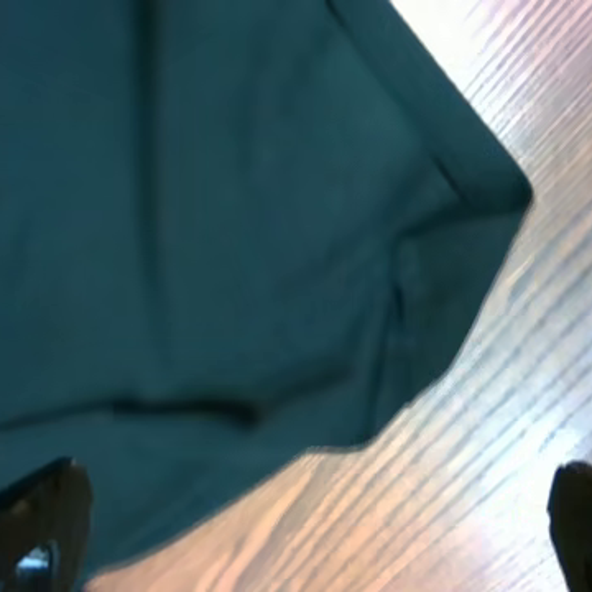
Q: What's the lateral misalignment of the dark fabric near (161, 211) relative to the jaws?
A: 8.8 cm left
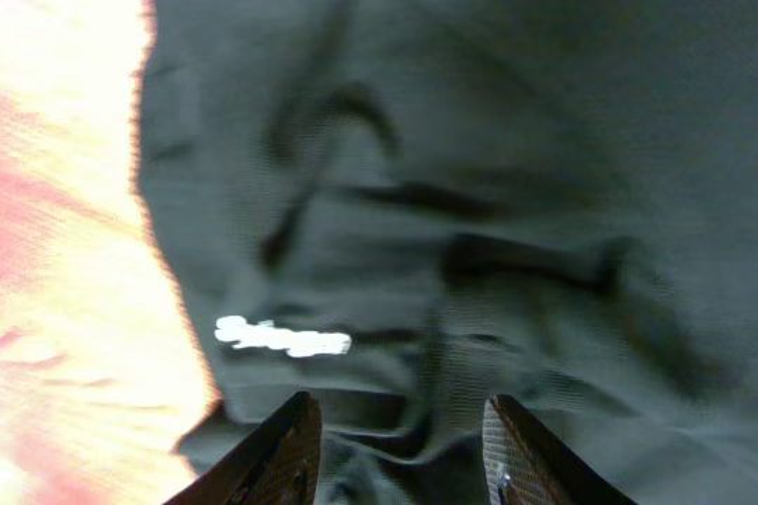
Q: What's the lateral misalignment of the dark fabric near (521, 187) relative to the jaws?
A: 3.4 cm right
